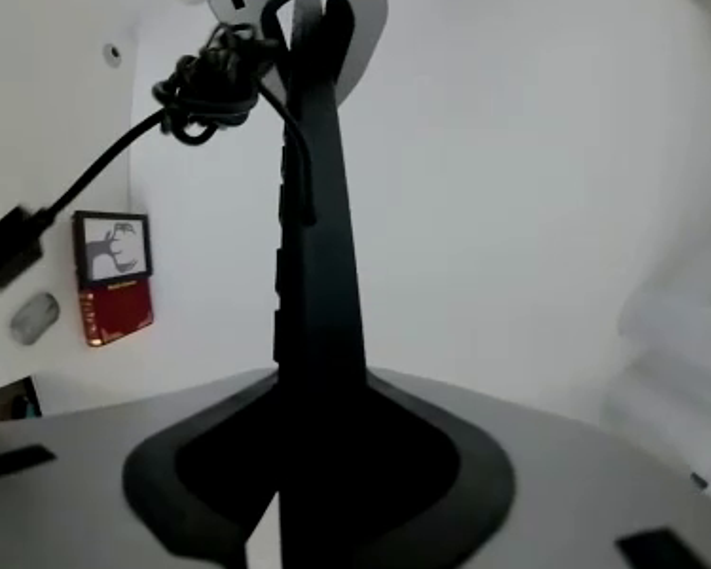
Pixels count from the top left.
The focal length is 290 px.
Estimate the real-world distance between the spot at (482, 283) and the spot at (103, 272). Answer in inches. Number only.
33.3
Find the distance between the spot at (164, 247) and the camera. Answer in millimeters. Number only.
643
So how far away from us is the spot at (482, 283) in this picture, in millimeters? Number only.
634
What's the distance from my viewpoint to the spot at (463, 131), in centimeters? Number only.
56.0
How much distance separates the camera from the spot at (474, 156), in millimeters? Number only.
571
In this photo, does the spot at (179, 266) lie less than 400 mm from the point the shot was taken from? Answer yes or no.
No
